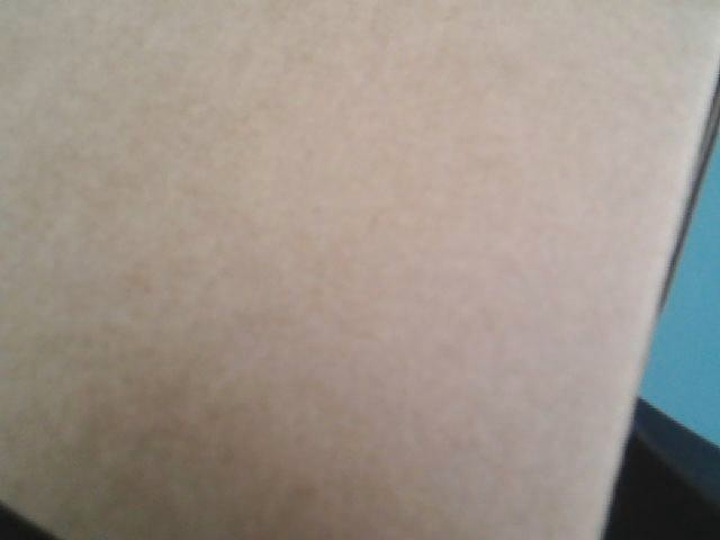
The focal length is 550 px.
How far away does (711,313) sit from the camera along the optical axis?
24.1 centimetres

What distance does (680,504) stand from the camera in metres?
0.074

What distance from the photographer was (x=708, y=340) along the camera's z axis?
0.781ft

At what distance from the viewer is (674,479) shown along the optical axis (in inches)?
3.00

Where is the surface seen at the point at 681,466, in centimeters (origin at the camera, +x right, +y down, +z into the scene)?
(4.5, 3.1, 7.8)

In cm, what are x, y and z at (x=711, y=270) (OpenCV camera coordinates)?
(15.5, 1.2, 24.7)

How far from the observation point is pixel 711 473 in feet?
0.252

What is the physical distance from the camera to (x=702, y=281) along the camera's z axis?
0.807 feet

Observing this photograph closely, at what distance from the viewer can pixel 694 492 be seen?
0.235ft

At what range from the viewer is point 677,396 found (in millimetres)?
232

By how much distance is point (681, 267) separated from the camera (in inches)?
9.80
